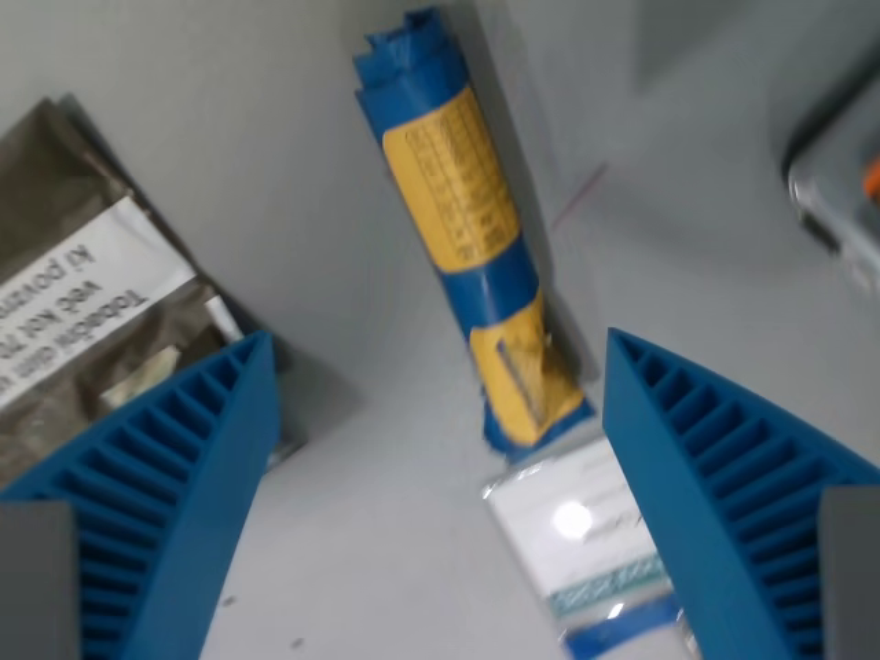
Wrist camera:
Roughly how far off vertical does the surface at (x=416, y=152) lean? about 62°
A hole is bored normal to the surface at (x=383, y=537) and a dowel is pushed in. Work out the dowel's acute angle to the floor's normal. about 0°
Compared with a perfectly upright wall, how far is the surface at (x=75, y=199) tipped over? about 86°
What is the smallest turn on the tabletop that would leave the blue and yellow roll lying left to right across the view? about 68°
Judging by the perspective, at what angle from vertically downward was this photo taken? about 22°
